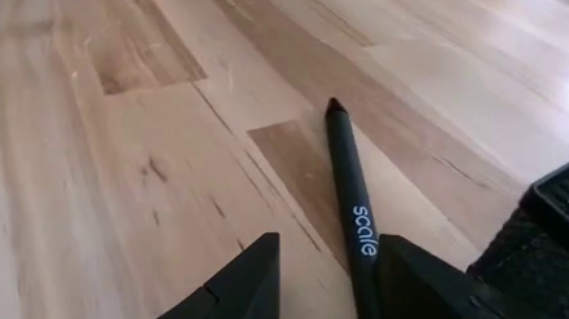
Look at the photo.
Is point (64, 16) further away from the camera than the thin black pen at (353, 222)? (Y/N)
Y

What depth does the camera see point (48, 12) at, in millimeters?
217 mm

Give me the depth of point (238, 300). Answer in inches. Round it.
3 in

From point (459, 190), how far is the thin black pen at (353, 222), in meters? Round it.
0.05 m

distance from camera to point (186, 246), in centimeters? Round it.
12 cm

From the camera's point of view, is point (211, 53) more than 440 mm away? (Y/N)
N

